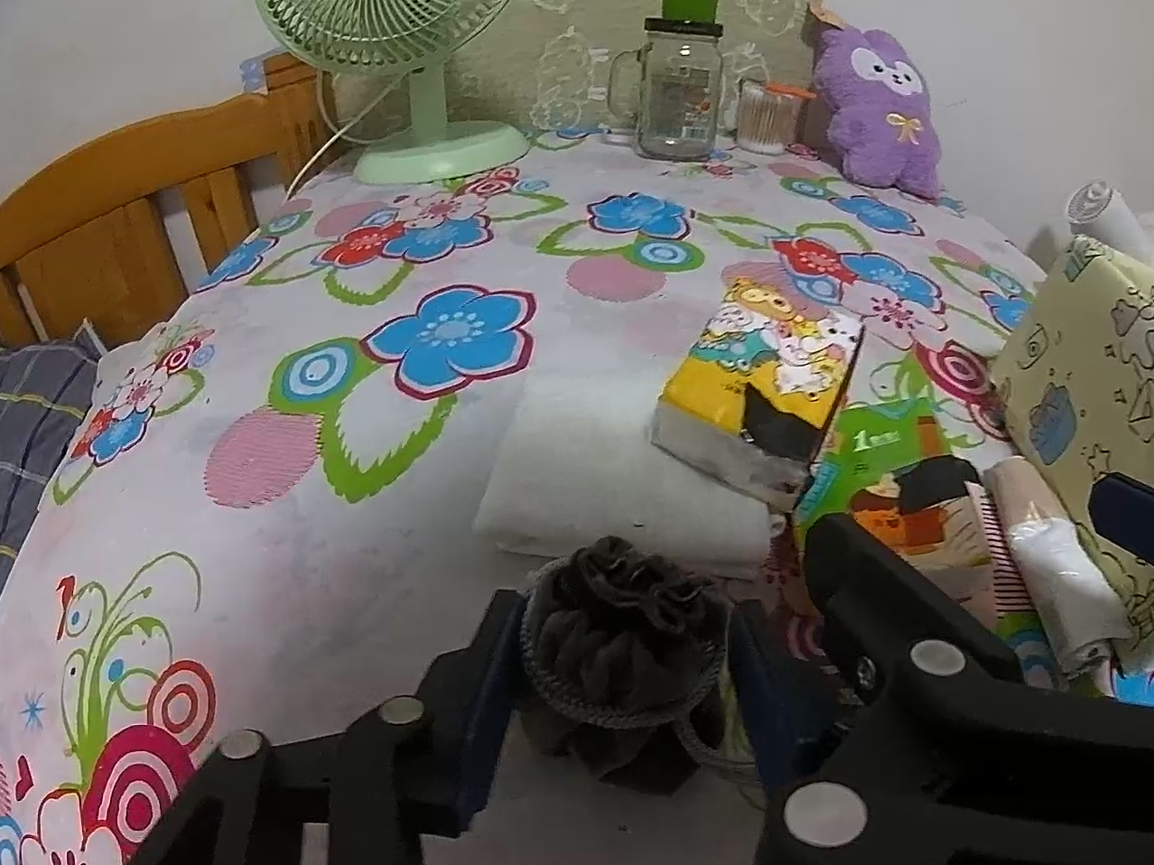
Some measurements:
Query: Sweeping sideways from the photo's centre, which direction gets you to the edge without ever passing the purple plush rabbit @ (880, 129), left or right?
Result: left
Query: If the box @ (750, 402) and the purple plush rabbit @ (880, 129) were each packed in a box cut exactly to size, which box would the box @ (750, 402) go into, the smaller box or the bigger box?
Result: the smaller box
